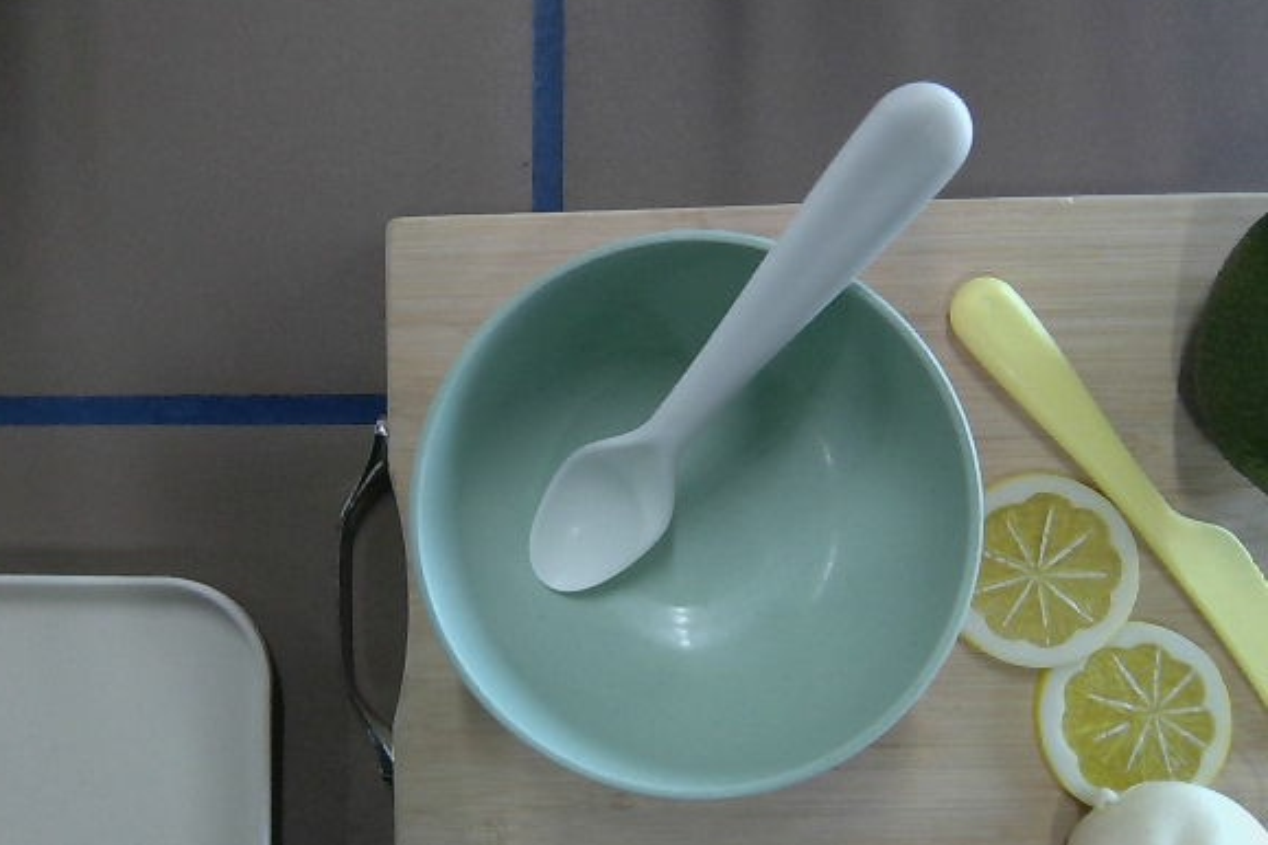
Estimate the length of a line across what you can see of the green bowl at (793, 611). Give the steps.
Physical size ≈ 13.5 cm
Edge pixels: (696, 233), (696, 797)
Size in pixels = 797 - 233 = 564 px
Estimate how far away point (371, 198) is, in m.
0.333
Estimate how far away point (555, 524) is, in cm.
28.6
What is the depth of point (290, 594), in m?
0.335
